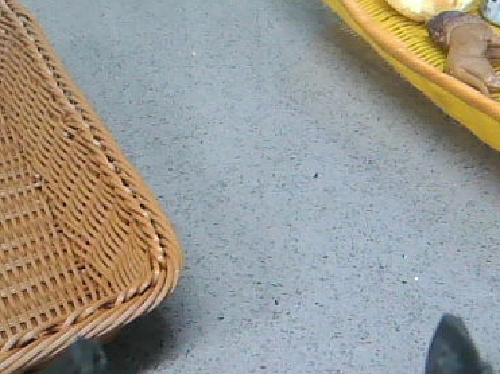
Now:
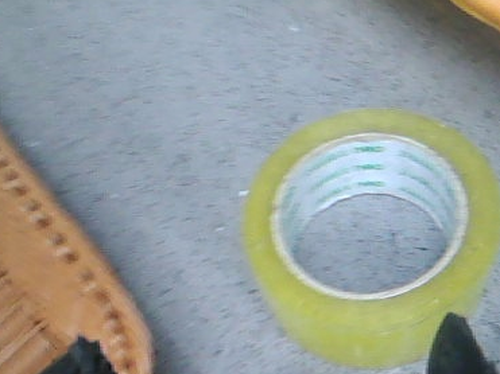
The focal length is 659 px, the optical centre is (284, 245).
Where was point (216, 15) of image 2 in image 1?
[269, 97]
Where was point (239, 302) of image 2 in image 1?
[245, 287]
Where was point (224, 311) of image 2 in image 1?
[231, 291]
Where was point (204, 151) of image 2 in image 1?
[240, 181]
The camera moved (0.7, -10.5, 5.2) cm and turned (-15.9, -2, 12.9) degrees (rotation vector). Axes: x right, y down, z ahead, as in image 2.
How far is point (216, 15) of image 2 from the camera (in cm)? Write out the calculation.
Match in image 1: (269, 97)
Lens distortion: small
With the camera's turn undone = (269, 97) rotated by (15.9, 2, -12.9) degrees = (233, -106)
Disparity in y = -106 - 15 = -121 px
Pixels from centre = -106 - 245 = -351 px
Depth = (focal length * move down - pixels from centre * move ahead) / disparity = (659 * (-10.5) - (-351) * 5.2) / (-121) = (-6919.5 - (-1825.2)) / (-121) = -5094.3 / (-121) = 42.1 cm
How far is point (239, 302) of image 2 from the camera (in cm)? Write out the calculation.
Match in image 1: (245, 287)
Lens distortion: small
With the camera's turn undone = (245, 287) rotated by (15.9, 2, -12.9) degrees = (257, 109)
Disparity in y = 109 - 302 = -193 px
Pixels from centre = 109 - 245 = -136 px
Depth = (focal length * move down - pixels from centre * move ahead) / disparity = (659 * (-10.5) - (-136) * 5.2) / (-193) = (-6919.5 - (-707.2)) / (-193) = -6212.3 / (-193) = 32.2 cm
